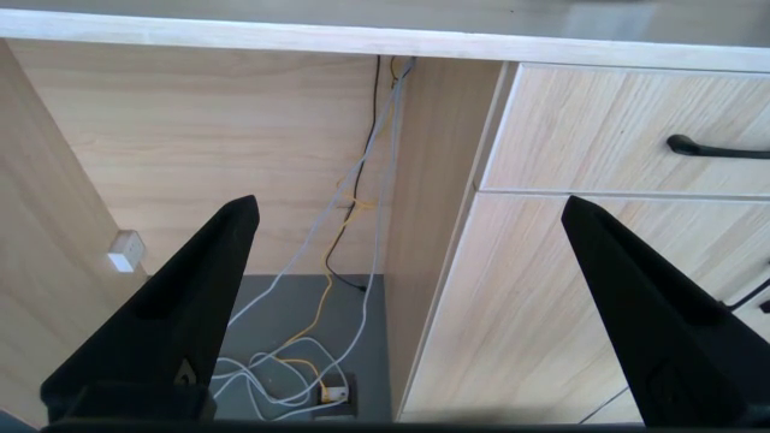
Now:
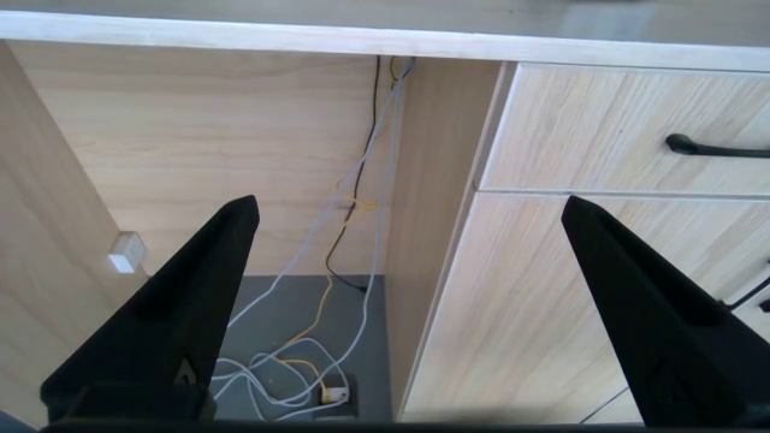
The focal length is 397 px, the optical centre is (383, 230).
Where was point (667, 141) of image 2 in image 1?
[668, 142]
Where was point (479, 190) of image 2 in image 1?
[479, 191]
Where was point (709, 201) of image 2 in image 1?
[710, 202]
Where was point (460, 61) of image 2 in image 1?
[460, 61]
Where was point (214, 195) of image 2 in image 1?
[214, 194]
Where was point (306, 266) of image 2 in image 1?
[305, 265]
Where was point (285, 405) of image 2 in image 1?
[284, 405]
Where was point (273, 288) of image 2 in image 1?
[273, 287]
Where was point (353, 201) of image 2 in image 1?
[352, 200]
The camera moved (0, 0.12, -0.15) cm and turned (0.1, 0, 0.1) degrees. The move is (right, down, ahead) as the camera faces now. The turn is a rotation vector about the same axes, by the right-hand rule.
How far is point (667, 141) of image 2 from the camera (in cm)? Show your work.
Same point in image 1: (668, 142)
Lens distortion: small
With the camera's turn undone = (668, 142) rotated by (-0.1, 0, -0.1) degrees = (668, 142)
Shift in x = 668 − 667 = 1 px, too small to triangulate
Depth by eye ≈ 36.6 cm
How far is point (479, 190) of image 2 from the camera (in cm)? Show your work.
Same point in image 1: (479, 191)
Lens distortion: small
With the camera's turn undone = (479, 191) rotated by (-0.1, 0, -0.1) degrees = (479, 192)
Shift in y = 192 − 190 = 2 px, too small to triangulate
Depth by eye ≈ 41.2 cm
